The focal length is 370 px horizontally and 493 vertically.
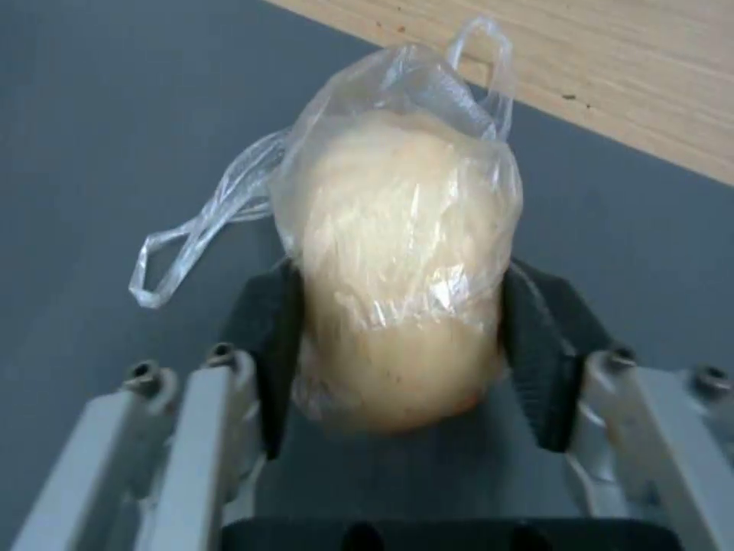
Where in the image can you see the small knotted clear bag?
(401,252)

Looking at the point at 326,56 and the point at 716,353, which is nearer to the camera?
the point at 716,353

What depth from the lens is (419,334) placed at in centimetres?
9.6

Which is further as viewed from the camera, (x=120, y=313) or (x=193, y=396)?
(x=120, y=313)

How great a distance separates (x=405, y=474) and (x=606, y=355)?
0.064 meters

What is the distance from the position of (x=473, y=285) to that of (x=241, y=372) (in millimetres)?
60

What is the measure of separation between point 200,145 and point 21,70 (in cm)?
9.5

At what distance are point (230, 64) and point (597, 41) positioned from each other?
221 mm

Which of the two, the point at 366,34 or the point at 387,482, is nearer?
the point at 387,482

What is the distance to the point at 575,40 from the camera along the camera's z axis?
0.762 feet

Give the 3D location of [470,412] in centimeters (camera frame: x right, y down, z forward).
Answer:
(3.5, 3.6, 12.5)

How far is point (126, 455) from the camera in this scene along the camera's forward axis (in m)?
0.066

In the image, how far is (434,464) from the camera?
117mm

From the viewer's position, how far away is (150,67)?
18.5 cm

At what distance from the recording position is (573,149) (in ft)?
0.605

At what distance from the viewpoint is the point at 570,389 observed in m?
0.080

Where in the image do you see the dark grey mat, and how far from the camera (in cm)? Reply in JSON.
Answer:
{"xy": [99, 114], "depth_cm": 16.8}

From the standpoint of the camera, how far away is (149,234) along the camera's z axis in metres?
0.142

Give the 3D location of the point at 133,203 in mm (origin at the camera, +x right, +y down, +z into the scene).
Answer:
(-93, -20, 149)
